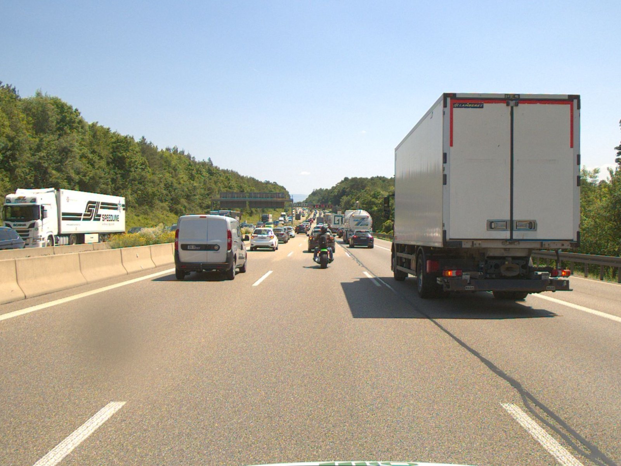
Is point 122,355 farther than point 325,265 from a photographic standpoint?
No

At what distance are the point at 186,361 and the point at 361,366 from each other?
6.59 ft

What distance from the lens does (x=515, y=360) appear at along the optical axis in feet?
24.2

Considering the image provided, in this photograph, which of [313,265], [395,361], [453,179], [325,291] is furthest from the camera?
[313,265]

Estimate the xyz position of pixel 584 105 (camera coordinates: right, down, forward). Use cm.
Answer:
(497, -220, 1116)

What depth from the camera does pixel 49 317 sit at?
10.9 meters

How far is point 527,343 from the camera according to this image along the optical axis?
855 cm

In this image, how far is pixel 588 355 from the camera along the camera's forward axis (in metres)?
7.57

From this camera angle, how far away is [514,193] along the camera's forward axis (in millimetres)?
11168

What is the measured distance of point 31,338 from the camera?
8.82 m

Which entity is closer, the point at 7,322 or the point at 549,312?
the point at 7,322

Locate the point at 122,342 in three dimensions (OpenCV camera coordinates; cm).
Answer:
(-248, 138, 839)

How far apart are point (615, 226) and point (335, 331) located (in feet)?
102

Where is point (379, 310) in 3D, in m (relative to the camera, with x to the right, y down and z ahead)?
(1.33, 1.42, 11.93)

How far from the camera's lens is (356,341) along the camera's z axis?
867 cm

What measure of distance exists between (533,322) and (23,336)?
794 centimetres

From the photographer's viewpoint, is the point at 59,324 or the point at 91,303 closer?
the point at 59,324

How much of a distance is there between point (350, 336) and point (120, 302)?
607 centimetres

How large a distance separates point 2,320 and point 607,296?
1295 cm

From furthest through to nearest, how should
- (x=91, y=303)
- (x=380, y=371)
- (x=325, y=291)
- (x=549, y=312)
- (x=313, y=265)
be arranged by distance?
(x=313, y=265)
(x=325, y=291)
(x=91, y=303)
(x=549, y=312)
(x=380, y=371)

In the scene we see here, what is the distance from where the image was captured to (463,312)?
11.9 m

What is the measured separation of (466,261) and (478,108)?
8.79 feet

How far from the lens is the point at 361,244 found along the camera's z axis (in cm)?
5090
